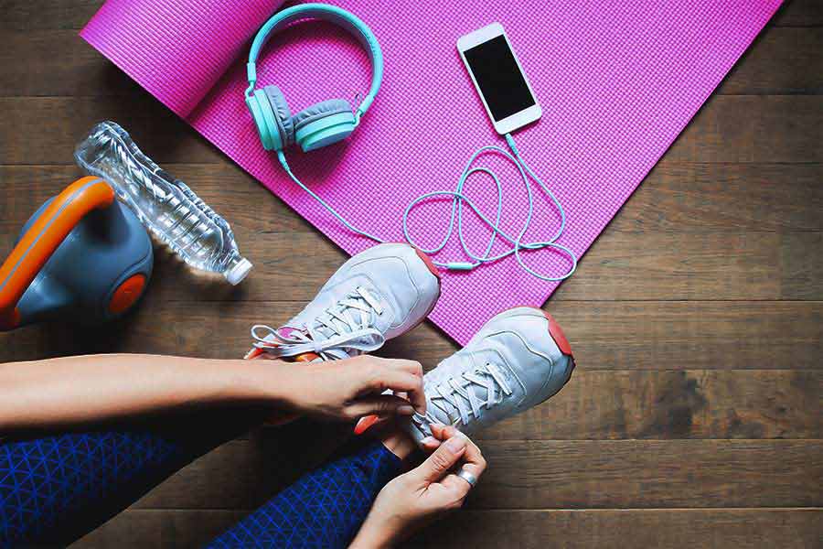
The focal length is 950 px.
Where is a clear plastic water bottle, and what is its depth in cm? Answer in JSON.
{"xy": [162, 202], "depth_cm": 106.1}
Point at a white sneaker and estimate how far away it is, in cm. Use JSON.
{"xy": [358, 307], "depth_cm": 102.6}
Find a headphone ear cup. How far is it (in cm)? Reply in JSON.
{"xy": [323, 123], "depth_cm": 101.6}
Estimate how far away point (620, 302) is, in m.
1.068
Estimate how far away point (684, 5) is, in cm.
106.9
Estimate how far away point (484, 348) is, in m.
1.032
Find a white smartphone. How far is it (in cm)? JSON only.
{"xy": [498, 78], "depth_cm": 106.7}
